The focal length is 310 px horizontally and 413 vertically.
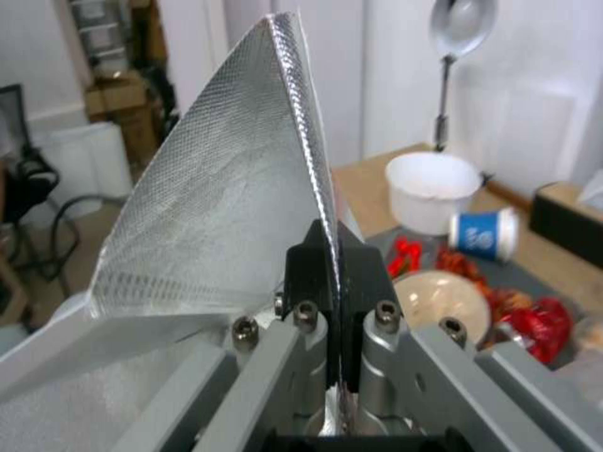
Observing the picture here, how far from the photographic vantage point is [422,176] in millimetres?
848

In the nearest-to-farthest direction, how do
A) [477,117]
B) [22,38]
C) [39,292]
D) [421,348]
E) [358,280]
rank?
[421,348]
[358,280]
[477,117]
[39,292]
[22,38]

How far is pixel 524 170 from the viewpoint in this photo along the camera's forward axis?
78.6 cm

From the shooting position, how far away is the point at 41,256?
2.07m

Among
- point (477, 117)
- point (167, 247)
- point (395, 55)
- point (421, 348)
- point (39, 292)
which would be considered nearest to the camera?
point (421, 348)

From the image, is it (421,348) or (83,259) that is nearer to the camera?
(421,348)

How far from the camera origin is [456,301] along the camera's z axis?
51.1 cm

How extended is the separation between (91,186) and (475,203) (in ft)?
9.09

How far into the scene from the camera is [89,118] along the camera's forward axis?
2.83m

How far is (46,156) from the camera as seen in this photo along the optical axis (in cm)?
226.8

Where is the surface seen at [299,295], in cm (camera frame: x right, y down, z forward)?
(-0.1, 1.7, 10.0)

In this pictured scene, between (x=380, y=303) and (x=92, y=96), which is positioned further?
(x=92, y=96)

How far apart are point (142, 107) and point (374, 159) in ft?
9.26

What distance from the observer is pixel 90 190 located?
249.5 centimetres

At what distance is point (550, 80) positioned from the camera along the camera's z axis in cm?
73.3

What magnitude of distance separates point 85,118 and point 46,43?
50.7cm

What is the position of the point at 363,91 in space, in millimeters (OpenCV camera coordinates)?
(285, -474, 1431)

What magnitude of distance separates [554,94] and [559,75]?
0.207ft

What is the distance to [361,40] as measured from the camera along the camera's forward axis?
1.33 meters

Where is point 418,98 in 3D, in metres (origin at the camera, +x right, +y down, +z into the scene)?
(0.432, -0.360, 1.141)

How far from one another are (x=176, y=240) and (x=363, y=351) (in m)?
0.12

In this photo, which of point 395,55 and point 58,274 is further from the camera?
point 58,274

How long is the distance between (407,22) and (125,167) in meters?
2.49
